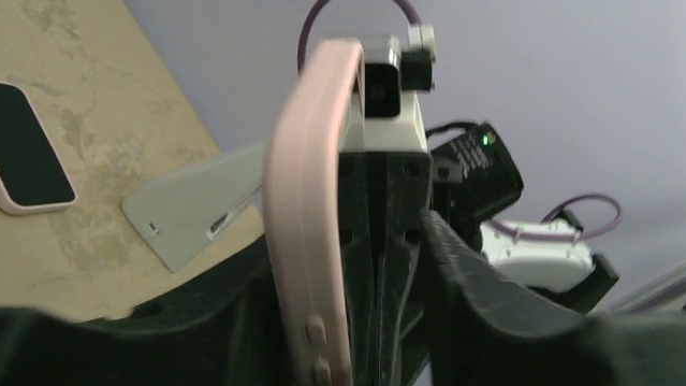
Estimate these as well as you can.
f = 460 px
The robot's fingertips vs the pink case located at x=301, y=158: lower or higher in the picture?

Lower

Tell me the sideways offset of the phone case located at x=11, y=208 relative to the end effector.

Left: 0.333 m

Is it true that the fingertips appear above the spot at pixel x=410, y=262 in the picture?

Yes

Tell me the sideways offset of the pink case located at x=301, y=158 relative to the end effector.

Left: 0.006 m

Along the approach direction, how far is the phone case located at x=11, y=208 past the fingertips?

0.150 m

